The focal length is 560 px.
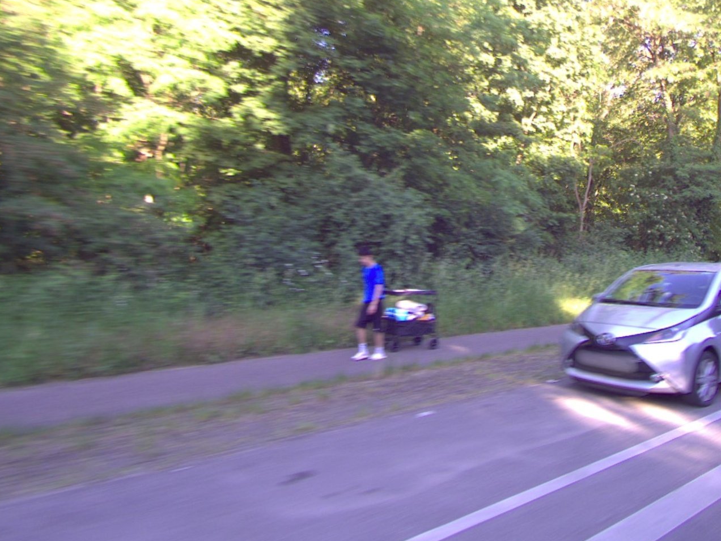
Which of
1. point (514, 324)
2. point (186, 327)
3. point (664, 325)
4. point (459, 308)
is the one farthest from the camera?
point (514, 324)

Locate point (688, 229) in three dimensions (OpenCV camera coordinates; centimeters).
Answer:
(1343, -160, 2169)

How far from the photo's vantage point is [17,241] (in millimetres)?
9068

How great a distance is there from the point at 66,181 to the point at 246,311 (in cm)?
455

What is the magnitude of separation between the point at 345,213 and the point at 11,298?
586cm

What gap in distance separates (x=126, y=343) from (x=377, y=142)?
6537 millimetres

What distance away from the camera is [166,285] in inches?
378

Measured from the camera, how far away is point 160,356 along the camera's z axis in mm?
8189

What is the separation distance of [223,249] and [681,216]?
19449 millimetres

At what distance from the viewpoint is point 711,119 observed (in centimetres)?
2516

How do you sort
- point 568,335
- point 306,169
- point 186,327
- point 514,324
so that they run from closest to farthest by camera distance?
point 568,335, point 186,327, point 514,324, point 306,169

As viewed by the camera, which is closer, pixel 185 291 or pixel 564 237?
pixel 185 291

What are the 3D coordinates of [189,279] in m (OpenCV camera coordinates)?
(-2.68, 0.12, 9.34)

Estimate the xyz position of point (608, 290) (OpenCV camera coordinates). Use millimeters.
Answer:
(3156, 244, 6871)

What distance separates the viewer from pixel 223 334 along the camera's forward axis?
8.71 metres

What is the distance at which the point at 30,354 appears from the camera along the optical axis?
7.39 metres

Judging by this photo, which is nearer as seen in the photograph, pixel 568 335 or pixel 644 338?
pixel 644 338

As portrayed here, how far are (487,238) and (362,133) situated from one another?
13.4 feet

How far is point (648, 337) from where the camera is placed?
552 cm

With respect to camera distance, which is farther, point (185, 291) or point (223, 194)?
point (223, 194)

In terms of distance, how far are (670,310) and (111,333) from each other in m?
7.05

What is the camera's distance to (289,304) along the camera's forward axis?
953cm

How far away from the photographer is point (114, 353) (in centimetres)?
789
